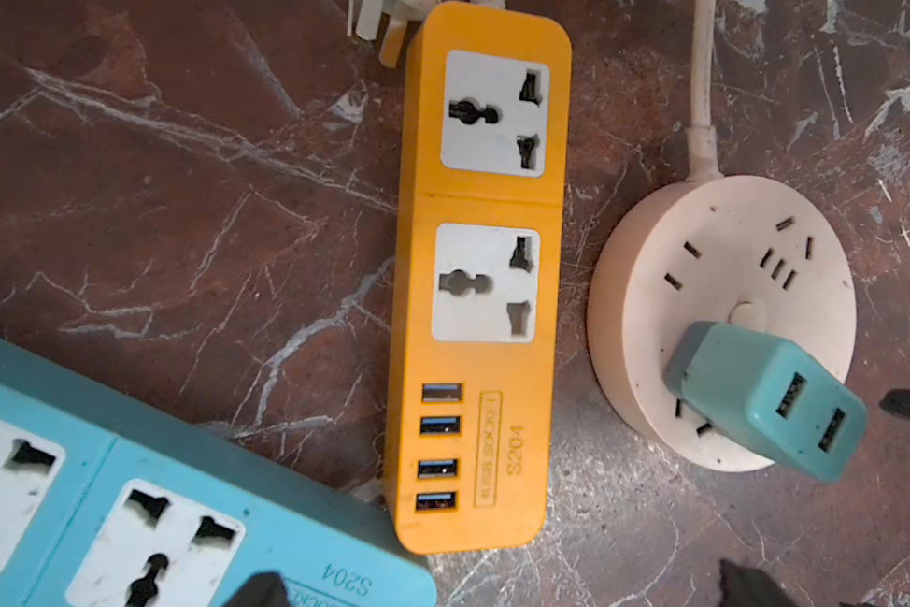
**Question:** Trimming the image from the top edge downward, which of the teal plug or the round socket stays visible longer?
(A) the round socket
(B) the teal plug
**Answer:** B

**Question:** Relative to the teal plug, which way, right or left in the camera view, is the gripper's sideways misalignment?
(A) right
(B) left
**Answer:** B

